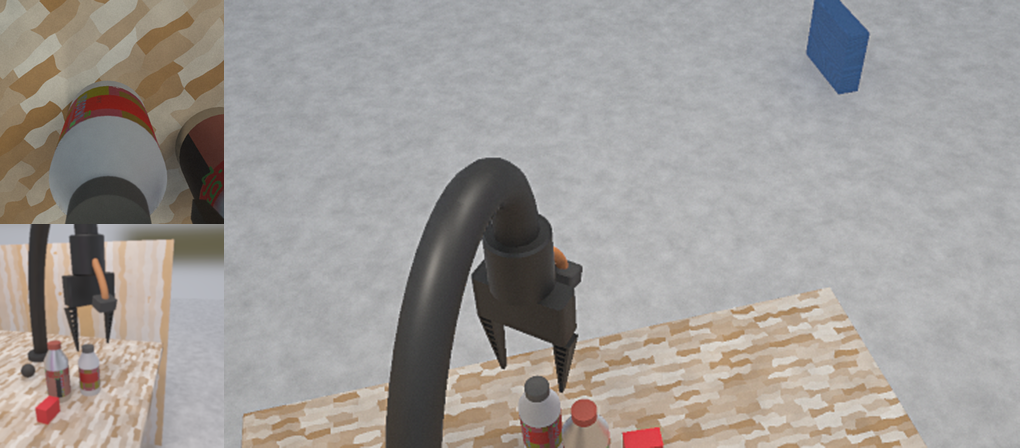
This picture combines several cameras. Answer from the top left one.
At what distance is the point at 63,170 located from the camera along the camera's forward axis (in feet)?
0.470

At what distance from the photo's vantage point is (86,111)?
0.173 meters

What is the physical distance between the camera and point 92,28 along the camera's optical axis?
219mm

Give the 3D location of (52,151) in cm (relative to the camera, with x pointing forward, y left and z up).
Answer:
(24.3, 4.1, -2.7)

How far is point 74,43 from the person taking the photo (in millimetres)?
221

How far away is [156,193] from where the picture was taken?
145mm

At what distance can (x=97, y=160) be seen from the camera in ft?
0.446

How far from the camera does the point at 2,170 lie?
0.809 ft

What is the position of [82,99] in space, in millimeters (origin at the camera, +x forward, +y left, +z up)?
(200, 17, 7)

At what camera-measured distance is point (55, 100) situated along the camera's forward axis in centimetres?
23.2

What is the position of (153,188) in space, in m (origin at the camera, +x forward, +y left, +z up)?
(0.142, -0.017, -0.030)

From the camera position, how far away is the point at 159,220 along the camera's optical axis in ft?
0.855
